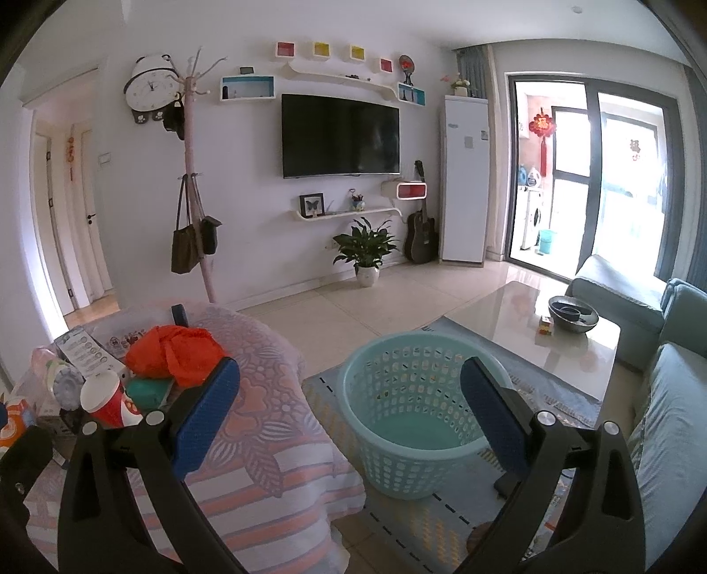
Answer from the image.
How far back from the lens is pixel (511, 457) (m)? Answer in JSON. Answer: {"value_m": 0.06}
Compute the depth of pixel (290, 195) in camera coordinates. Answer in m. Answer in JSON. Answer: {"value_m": 1.81}
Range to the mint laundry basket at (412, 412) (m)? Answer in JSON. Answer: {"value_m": 0.52}
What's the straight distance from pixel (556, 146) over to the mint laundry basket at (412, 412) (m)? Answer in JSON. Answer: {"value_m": 4.22}
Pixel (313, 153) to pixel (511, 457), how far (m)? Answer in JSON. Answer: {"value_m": 1.98}
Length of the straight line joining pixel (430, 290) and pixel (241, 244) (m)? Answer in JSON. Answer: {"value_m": 1.45}
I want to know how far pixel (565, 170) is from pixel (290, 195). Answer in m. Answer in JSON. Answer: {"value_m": 3.70}
